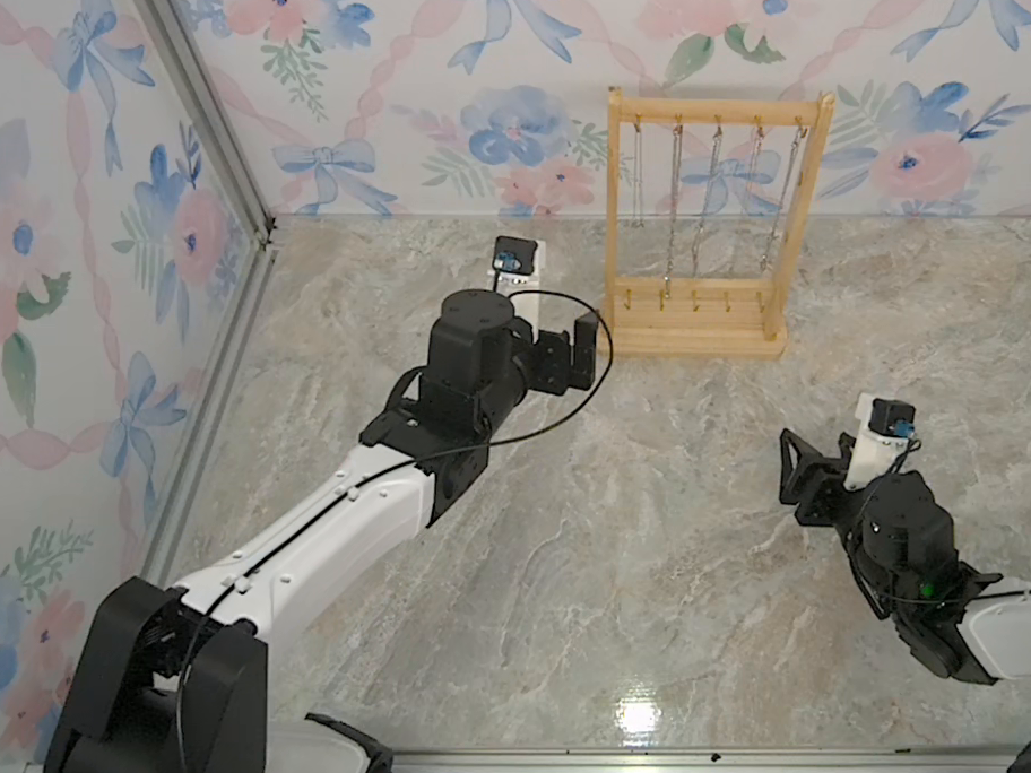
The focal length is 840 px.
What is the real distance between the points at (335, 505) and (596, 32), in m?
0.702
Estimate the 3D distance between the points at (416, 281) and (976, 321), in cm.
75.8
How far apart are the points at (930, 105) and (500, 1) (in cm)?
57.7
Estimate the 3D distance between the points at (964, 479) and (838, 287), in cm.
30.6
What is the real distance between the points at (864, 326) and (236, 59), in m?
0.873
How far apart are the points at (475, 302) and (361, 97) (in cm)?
57.1
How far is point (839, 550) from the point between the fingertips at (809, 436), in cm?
13.6
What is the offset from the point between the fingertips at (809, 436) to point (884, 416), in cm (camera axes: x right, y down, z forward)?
3.7, -3.9, -13.2
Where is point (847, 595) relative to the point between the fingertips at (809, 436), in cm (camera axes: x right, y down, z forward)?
3.9, 16.7, -0.2
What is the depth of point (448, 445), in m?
0.623
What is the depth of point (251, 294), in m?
1.195
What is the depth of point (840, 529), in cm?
78.6
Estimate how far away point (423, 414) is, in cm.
66.6
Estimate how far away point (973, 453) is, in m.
0.997
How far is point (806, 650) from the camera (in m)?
0.856
